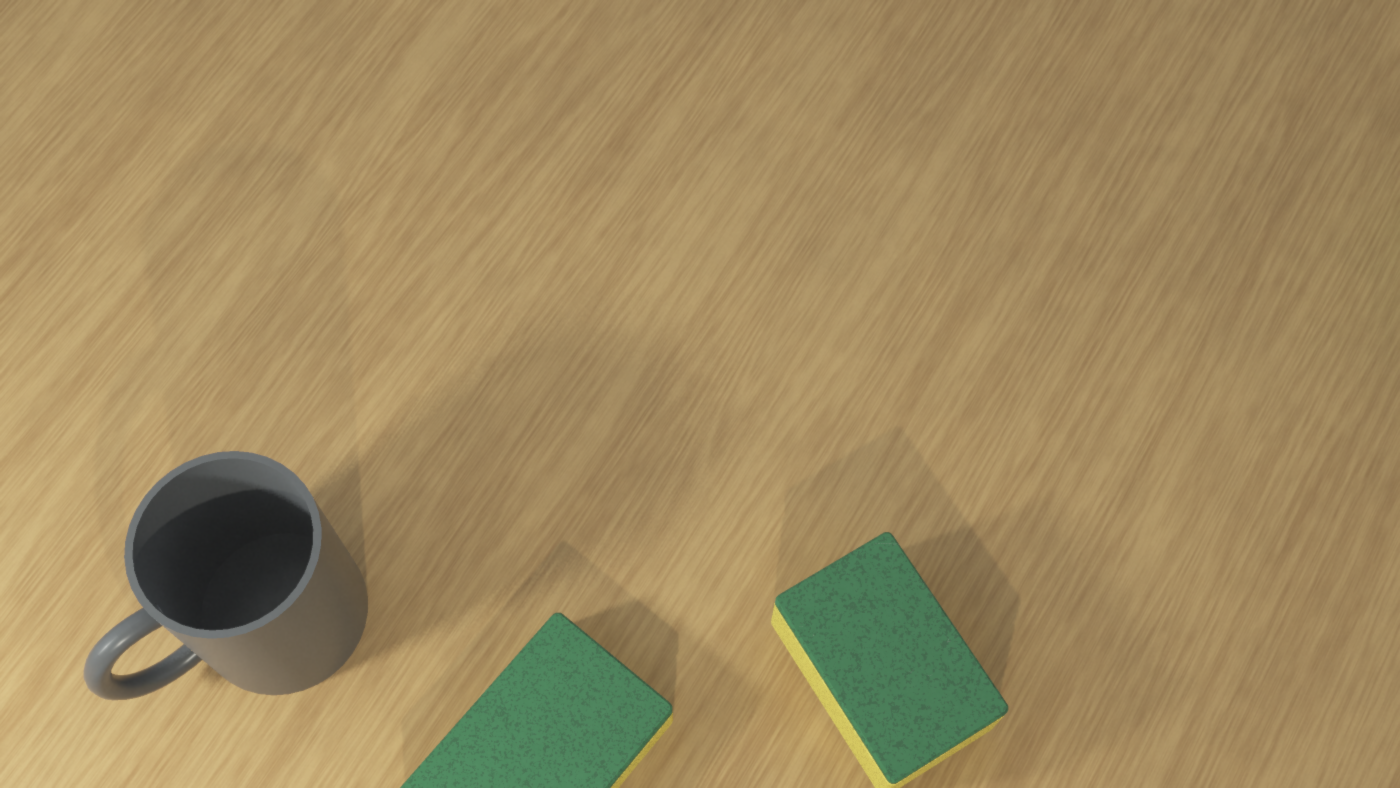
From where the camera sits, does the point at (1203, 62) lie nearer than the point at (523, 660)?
No

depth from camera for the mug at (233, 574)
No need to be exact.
69 cm

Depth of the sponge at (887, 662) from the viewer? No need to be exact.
65 cm

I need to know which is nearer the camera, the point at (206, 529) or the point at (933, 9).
The point at (206, 529)

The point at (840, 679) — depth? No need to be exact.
65 cm

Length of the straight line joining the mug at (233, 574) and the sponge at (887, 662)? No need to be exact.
28 cm

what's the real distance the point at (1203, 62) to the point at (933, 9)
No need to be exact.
13 cm

